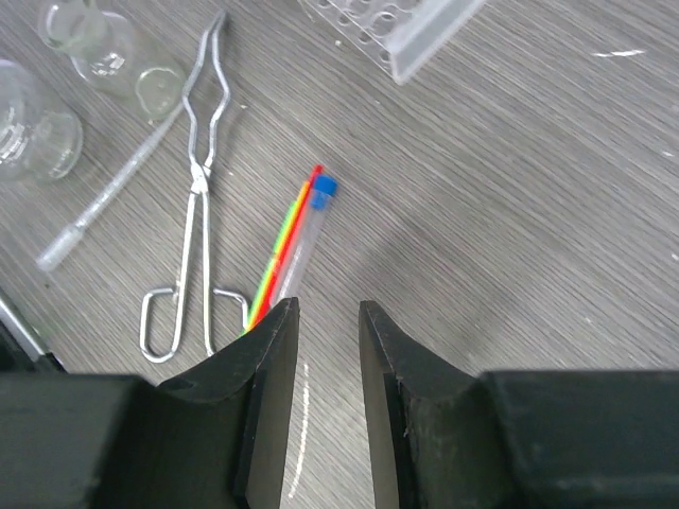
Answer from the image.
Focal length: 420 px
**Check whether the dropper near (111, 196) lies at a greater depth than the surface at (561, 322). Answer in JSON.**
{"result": true}

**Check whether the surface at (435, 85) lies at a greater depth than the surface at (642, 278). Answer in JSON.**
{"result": true}

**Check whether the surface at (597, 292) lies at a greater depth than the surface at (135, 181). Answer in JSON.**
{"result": false}

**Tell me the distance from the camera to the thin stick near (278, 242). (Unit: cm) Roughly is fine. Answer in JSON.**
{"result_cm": 25}

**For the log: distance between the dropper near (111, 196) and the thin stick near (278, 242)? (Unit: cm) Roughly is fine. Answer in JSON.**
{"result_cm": 13}

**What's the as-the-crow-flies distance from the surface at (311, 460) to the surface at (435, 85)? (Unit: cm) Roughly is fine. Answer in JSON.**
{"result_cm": 23}

